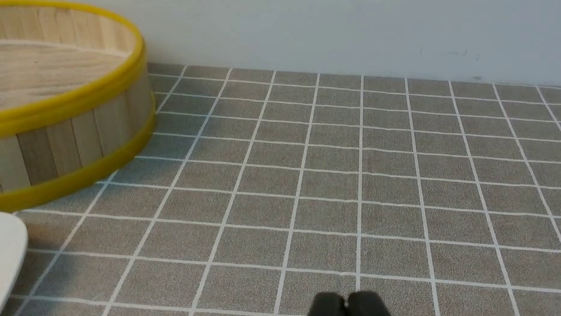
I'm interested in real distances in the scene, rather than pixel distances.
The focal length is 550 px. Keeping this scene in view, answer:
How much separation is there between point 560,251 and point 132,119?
0.33m

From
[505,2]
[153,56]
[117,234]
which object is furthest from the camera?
[153,56]

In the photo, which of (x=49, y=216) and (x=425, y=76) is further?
(x=425, y=76)

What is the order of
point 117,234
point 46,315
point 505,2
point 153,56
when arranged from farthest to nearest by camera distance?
point 153,56
point 505,2
point 117,234
point 46,315

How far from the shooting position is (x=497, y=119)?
517 millimetres

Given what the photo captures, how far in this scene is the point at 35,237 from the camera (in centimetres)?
37.0

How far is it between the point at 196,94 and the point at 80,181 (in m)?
0.17

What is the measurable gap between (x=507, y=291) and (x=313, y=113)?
0.26 meters

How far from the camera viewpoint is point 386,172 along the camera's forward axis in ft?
1.43

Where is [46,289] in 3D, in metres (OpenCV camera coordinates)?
(-0.136, 0.077, 0.330)

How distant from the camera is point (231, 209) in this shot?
0.40 metres

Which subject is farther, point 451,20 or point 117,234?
point 451,20

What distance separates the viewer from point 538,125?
0.51m

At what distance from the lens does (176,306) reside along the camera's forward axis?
31.8 cm

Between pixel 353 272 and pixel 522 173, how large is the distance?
0.638 ft

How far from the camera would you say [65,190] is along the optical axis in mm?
405

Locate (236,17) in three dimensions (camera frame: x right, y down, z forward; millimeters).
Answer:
(-44, -144, 579)

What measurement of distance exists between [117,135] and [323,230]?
0.18 meters

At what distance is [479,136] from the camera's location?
0.49 m

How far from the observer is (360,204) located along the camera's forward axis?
40.0cm

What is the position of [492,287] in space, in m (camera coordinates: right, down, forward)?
(0.132, 0.081, 0.327)

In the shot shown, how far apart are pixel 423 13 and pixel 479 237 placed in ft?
0.89
